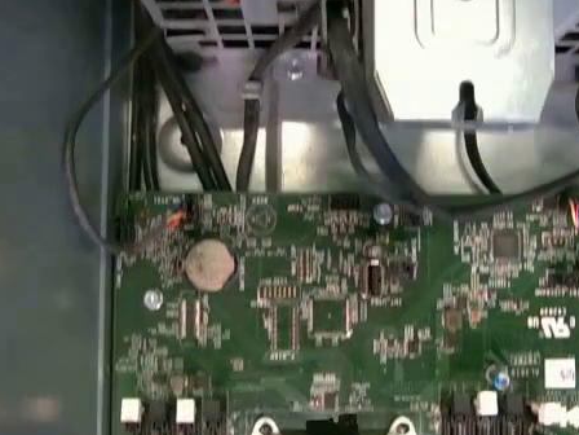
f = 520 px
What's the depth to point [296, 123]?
22.9 centimetres
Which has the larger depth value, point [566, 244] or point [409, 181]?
point [566, 244]
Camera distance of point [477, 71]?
13.3 centimetres
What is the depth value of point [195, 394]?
20.7 centimetres
